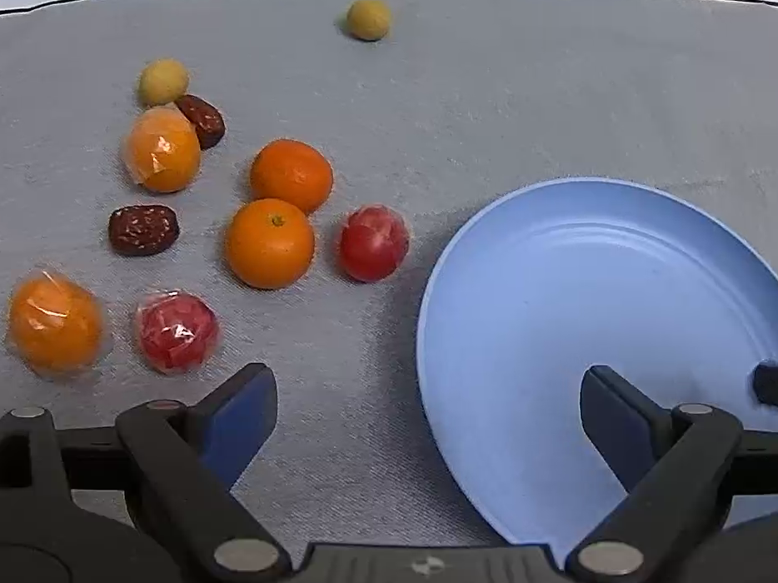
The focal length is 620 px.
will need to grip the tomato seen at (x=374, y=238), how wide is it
2.9 centimetres
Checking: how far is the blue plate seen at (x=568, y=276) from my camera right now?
28.8 centimetres
